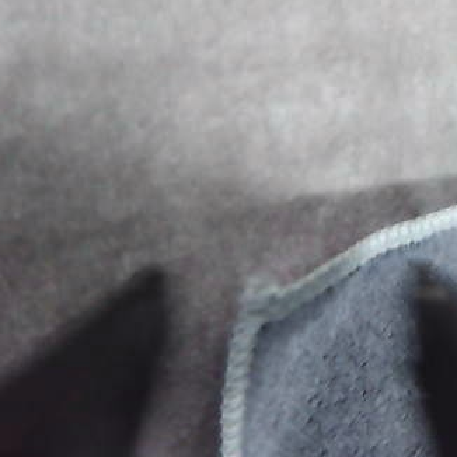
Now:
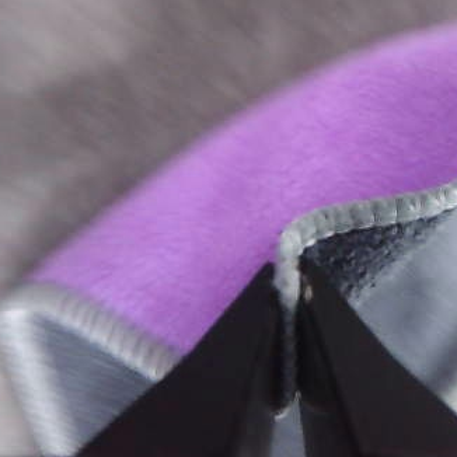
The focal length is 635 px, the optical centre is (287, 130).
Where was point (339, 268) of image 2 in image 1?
moved
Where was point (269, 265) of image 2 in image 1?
on the gripper
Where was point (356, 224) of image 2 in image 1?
moved
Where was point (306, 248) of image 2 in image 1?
moved
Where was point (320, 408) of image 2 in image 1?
on the gripper
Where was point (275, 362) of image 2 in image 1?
on the gripper
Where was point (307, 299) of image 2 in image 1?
on the gripper
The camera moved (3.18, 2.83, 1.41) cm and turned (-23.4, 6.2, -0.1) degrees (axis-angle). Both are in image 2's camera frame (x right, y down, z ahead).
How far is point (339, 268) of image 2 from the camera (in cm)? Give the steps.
Match in image 1: it moved, so can't triangulate
Depth by eye ~ 15.2 cm
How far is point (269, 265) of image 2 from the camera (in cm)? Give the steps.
Match in image 1: it moves with the camera, so can't triangulate
Depth by eye ~ 12.0 cm
